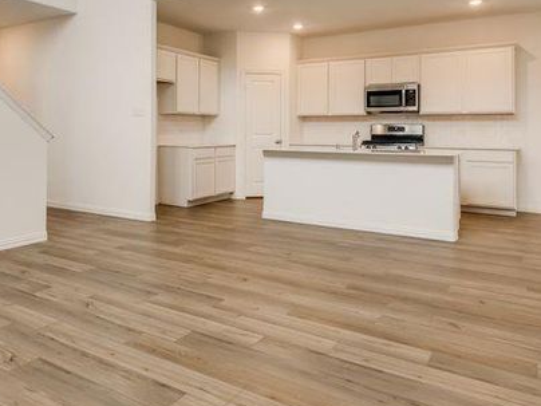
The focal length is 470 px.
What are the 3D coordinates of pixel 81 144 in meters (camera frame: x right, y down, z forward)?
(-2.51, -0.77, 5.84)

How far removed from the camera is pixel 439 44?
7.34 meters

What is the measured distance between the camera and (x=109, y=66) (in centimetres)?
550

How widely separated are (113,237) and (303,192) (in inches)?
90.1

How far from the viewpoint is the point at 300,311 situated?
2950 mm

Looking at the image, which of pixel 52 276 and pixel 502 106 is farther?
pixel 502 106

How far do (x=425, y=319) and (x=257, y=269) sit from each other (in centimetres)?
121

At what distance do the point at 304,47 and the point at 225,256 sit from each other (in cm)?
524

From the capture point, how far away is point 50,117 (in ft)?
19.6

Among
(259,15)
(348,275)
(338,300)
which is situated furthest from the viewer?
(259,15)

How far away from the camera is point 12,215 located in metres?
3.87

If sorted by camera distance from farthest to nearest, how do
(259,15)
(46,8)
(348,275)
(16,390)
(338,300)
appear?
(259,15) > (46,8) > (348,275) > (338,300) > (16,390)

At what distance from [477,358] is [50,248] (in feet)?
10.5

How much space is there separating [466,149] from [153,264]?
4998 mm

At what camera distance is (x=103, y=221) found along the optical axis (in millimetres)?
5341

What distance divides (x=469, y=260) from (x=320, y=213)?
1.68 m

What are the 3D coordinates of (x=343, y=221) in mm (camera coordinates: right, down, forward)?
(719, 162, 5543)

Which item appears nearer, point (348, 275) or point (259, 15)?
point (348, 275)

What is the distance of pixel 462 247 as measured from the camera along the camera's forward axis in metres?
4.89

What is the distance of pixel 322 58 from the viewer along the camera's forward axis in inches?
315

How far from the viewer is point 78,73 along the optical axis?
573 cm

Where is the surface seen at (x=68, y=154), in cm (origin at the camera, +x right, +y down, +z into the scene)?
(-272, -64, 594)
